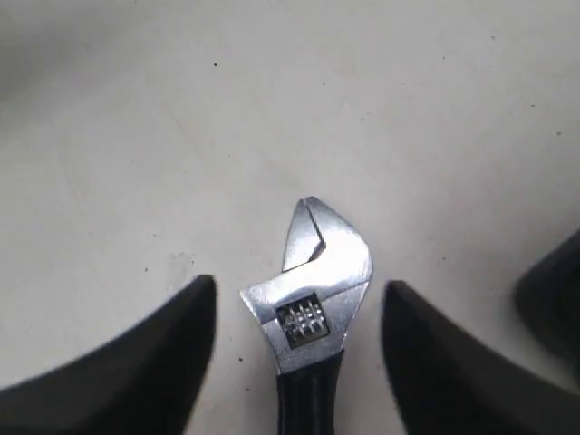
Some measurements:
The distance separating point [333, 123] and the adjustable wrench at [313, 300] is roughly 7.5 centimetres.
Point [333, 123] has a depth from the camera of 19.2 centimetres.
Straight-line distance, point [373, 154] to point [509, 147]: 5.6 centimetres.
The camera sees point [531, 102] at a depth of 19.0 centimetres.
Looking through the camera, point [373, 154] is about 18.8 centimetres away.
